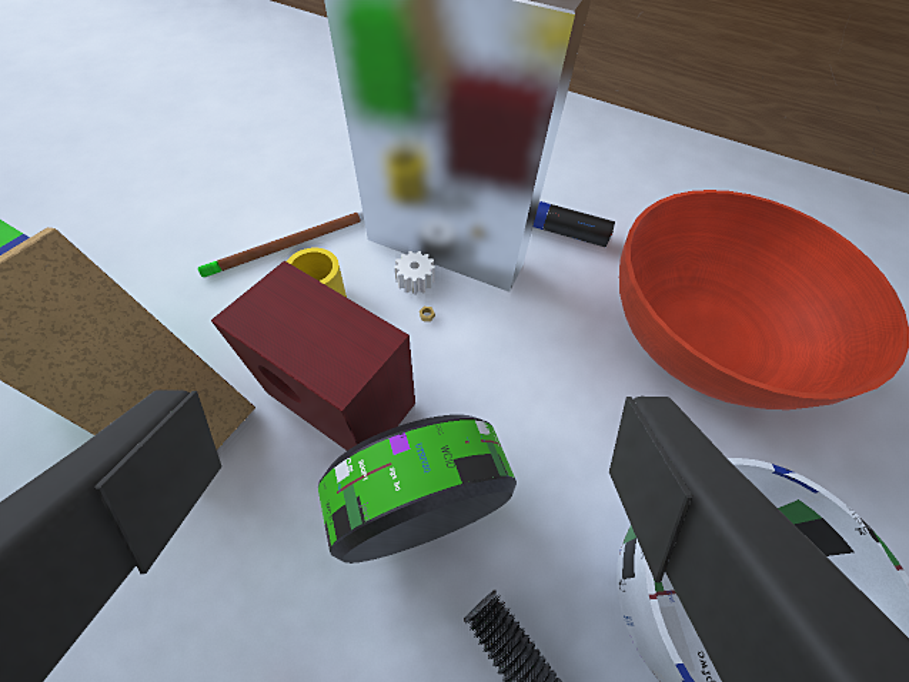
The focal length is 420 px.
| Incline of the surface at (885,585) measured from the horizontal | 86 deg |
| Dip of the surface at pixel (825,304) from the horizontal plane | 62 deg |
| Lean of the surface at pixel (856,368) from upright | 18 deg |
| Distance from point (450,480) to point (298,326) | 10.1 cm |
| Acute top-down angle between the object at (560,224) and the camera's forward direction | 73 deg |
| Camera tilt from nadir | 33 deg |
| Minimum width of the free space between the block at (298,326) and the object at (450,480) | 1.5 cm |
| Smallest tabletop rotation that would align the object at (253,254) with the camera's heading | 55 deg |
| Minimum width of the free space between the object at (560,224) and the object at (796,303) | 3.3 cm |
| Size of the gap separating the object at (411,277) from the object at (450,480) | 12.6 cm |
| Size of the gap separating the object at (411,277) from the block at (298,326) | 6.7 cm |
